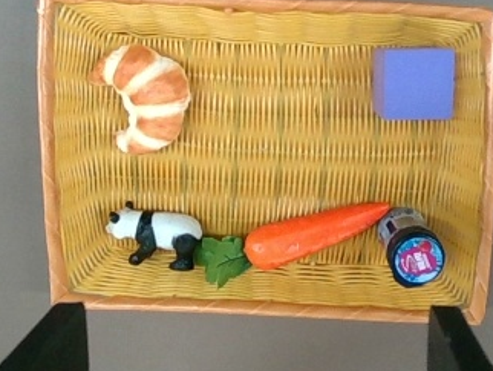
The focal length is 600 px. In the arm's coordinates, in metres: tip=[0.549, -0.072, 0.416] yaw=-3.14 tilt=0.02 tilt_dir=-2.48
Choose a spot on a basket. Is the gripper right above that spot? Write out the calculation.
Basket: at (284, 140)
Where the gripper would land: (279, 147)
Offset right in the picture ≈ 0.005 m
Offset up in the picture ≈ 0.007 m
Picture right, in the arm's axes = (cos(yaw), sin(yaw)) = (cos(-3.14), sin(-3.14)) = (-1.000, -0.002)
Picture up, in the arm's axes = (-sin(yaw), cos(yaw)) = (0.002, -1.000)
Move = offset right × picture right + offset up × picture up = 0.005 × (-1.000, -0.002) + 0.007 × (0.002, -1.000) = (-0.005, -0.007) m
Goal = tip + move = (0.549, -0.072) + (-0.005, -0.007) = (0.544, -0.079) m
Distance to move = √((-0.005)² + (-0.007)²) = 0.009 m
Lined up (within 0.02 m)? 0.009 < 0.02, so yes
